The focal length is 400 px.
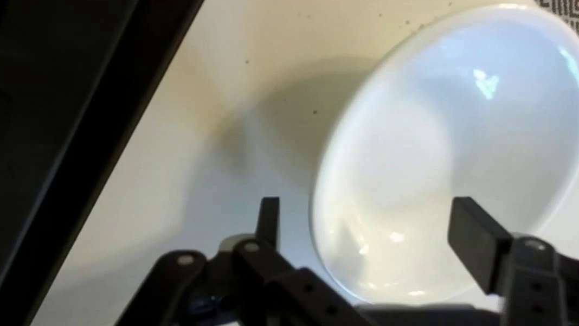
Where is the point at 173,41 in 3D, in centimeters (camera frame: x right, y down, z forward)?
(-4.1, -4.3, 14.0)

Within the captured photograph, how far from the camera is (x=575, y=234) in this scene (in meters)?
0.272

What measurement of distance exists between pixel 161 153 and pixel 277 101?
0.050 meters

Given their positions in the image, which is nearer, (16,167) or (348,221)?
(16,167)

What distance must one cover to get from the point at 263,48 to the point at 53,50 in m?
0.072

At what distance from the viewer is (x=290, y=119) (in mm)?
168

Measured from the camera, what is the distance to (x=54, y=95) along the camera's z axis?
0.108 m

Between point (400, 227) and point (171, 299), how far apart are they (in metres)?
0.138

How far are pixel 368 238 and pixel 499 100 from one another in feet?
0.287

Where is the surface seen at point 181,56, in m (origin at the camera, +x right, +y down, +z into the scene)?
(-0.039, -0.039, 0.145)

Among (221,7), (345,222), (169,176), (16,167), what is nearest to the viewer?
(16,167)

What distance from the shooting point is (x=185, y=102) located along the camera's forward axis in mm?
152

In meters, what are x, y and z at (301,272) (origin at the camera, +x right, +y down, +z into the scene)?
(0.003, 0.027, 0.099)

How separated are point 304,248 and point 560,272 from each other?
0.375ft

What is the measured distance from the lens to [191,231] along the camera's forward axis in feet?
0.583

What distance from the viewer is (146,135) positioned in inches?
6.01

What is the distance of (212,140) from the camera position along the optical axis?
6.38 inches

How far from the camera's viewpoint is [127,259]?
174mm

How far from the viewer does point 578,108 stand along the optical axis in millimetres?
171

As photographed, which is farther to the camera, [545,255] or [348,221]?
[348,221]

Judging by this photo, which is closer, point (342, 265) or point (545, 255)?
point (545, 255)

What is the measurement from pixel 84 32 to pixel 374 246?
151 mm

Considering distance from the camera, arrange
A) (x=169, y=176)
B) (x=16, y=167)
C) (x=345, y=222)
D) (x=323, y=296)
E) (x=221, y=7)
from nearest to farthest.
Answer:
(x=323, y=296) → (x=16, y=167) → (x=221, y=7) → (x=169, y=176) → (x=345, y=222)
